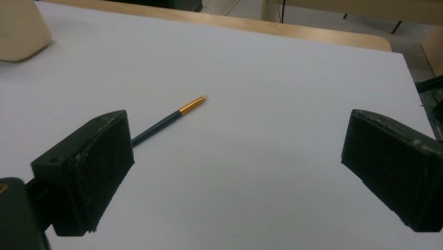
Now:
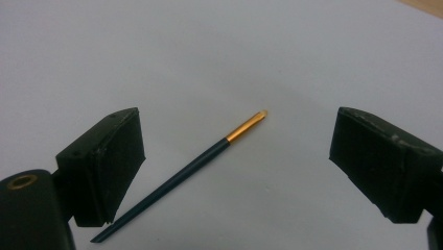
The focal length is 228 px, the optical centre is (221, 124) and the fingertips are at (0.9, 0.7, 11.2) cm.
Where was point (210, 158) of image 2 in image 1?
[167, 123]
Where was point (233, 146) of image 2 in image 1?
[184, 116]
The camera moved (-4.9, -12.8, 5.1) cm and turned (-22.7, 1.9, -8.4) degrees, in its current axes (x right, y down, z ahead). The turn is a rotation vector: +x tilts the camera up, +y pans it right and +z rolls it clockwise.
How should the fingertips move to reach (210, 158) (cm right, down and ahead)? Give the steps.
Match in image 1: (167, 123)
Lens distortion: small
Corrected for the turn = (167, 123) rotated by (22.7, -1.9, 8.4) degrees = (161, 18)
Disparity in y = 18 - 158 = -140 px
Pixels from centre = 18 - 124 = -106 px
Depth = (focal length * move down - pixels from centre * move ahead) / disparity = (228 * (-12.8) - (-106) * 5.1) / (-140) = (-2918.4 - (-540.6)) / (-140) = -2377.8 / (-140) = 17.0 cm
Right of the camera = (x - centre x) * depth / focal length = (210 - 221) * 17.0 / 228 = -0.8 cm
Down from the camera = (y - centre y) * depth / focal length = (158 - 124) * 17.0 / 228 = 2.5 cm
From the fingertips = (right, down, depth) - fingertips = (-0.8, 2.5, 17.0) - (0.9, 0.7, 11.2) = (-1.7, 1.8, 5.8) cm
Is that point where the fingertips would close? no
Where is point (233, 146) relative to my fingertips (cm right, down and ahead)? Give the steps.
Match in image 1: (184, 116)
Lens distortion: small
Corrected for the turn = (184, 116) rotated by (22.7, -1.9, 8.4) degrees = (181, 12)
Disparity in y = 12 - 146 = -134 px
Pixels from centre = 12 - 124 = -112 px
Depth = (focal length * move down - pixels from centre * move ahead) / disparity = (228 * (-12.8) - (-112) * 5.1) / (-134) = (-2918.4 - (-571.2)) / (-134) = -2347.2 / (-134) = 17.5 cm
Right of the camera = (x - centre x) * depth / focal length = (233 - 221) * 17.5 / 228 = 0.9 cm
Down from the camera = (y - centre y) * depth / focal length = (146 - 124) * 17.5 / 228 = 1.7 cm
From the fingertips = (right, down, depth) - fingertips = (0.9, 1.7, 17.5) - (0.9, 0.7, 11.2) = (0.0, 1.0, 6.3) cm
Is that point where the fingertips would close? no
